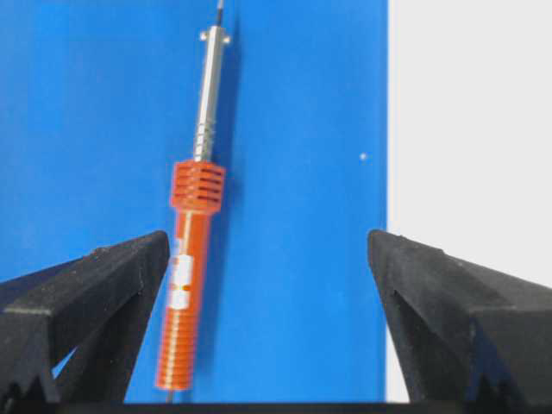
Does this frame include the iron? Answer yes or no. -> yes
